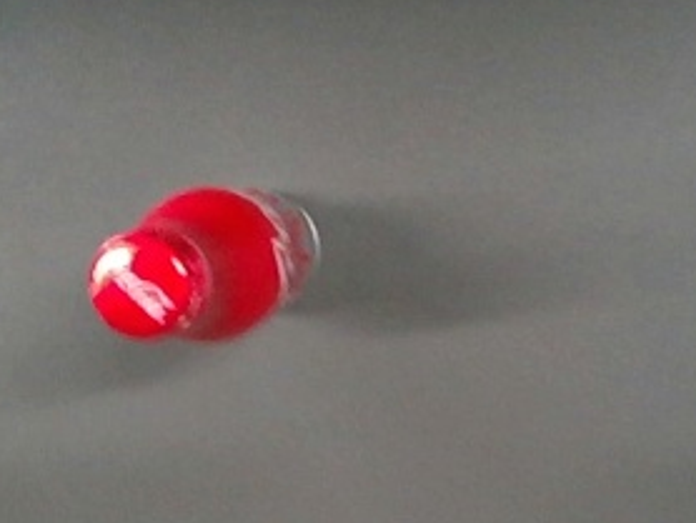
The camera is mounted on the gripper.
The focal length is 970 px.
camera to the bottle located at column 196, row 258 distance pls 255 mm.
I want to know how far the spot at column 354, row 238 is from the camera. 411 mm.
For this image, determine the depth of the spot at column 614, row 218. 405 mm.
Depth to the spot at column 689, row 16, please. 399 mm.
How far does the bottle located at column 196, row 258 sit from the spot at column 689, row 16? 250 mm.
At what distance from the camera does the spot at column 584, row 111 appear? 403 mm.
